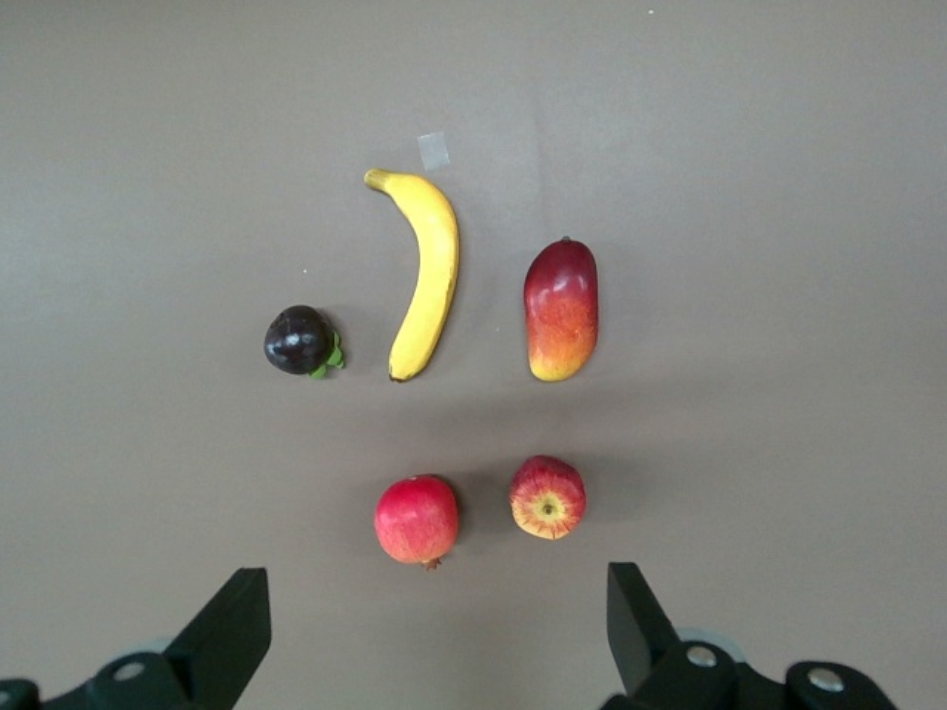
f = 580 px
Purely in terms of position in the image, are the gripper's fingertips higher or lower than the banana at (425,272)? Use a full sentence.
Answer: In the image, the gripper's fingertips appear lower than the banana at (425,272).
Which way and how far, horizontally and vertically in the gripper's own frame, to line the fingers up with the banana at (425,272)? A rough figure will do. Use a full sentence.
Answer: In gripper coordinates, pointing the fingers straight at the banana at (425,272) calls for a shift of 4 cm to the left and 11 cm up.
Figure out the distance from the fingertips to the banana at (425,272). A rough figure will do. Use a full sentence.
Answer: The distance from the fingertips to the banana at (425,272) is 36 cm.
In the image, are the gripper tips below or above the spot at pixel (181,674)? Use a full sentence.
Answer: In the image, the gripper tips are above the spot at pixel (181,674).
